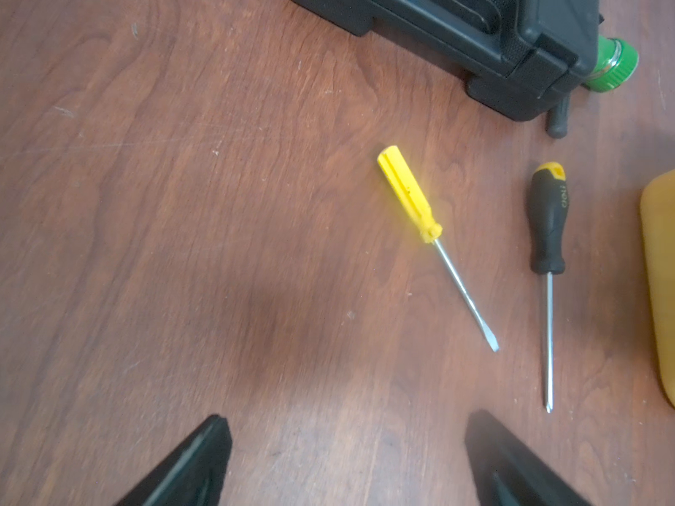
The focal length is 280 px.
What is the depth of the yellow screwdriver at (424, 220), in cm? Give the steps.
Actual span ≈ 16.2 cm
Edges: (385, 149), (496, 351)
Apparent span = √((496 - 385)² + (351 - 149)²) = 230 px
Depth = focal length × actual span / apparent span = 280 × 16.2 / 230 = 19.7 cm
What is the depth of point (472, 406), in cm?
20.2
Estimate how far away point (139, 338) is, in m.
0.15
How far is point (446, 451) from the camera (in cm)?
19.2
